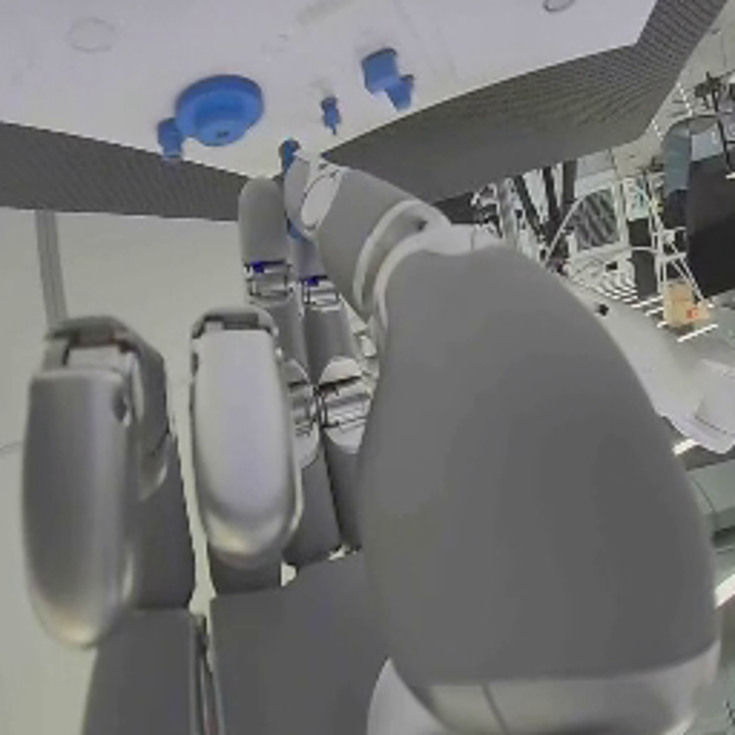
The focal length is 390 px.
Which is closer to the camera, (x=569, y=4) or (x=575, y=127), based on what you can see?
(x=569, y=4)

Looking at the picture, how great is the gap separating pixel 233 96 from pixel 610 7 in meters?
0.263

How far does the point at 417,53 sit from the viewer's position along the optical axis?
0.726 ft

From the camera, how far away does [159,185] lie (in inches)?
13.37

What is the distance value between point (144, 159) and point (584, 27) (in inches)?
14.26

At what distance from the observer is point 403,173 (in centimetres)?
49.2

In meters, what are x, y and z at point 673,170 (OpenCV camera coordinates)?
(1.516, -0.760, 1.421)

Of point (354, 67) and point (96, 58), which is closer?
point (96, 58)

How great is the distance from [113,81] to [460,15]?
0.698 ft

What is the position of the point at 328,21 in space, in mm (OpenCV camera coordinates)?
(-26, -155, 181)

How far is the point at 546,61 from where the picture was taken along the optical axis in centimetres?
25.3

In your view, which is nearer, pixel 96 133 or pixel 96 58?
pixel 96 58

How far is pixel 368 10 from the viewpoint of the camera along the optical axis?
0.580ft

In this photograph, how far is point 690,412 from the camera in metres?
0.338

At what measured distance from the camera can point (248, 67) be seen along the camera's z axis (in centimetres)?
20.7

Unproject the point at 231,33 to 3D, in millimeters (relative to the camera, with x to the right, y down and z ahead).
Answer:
(-79, -144, 173)

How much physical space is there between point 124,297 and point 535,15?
1138 mm

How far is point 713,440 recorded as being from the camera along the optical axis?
33.5cm

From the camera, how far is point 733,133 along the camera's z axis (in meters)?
1.422

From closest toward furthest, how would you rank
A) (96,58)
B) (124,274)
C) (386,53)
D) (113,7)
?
(113,7)
(96,58)
(386,53)
(124,274)

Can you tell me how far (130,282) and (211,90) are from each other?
987 mm

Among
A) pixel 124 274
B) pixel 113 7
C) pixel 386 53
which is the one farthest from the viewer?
pixel 124 274

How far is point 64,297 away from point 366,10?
3.592 ft
